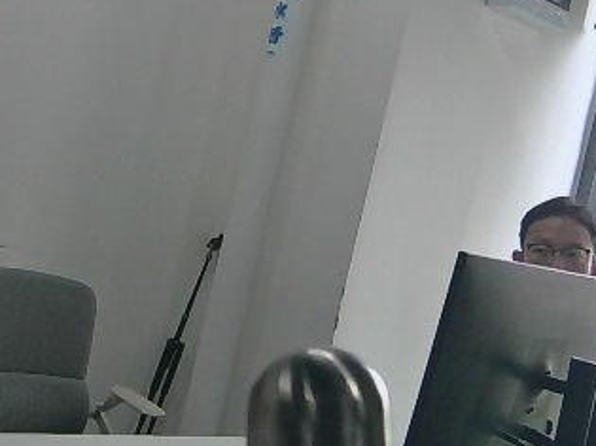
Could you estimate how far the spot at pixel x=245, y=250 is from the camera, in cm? 271.9 centimetres.
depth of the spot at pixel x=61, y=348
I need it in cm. Its depth is about 222.2 centimetres.
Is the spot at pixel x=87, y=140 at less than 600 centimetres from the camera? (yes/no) yes
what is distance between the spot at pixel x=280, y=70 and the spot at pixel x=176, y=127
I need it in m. 0.449 metres or so.
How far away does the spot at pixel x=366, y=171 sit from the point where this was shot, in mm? Depth: 2498 millimetres.
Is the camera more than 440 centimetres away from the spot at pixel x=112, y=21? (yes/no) no
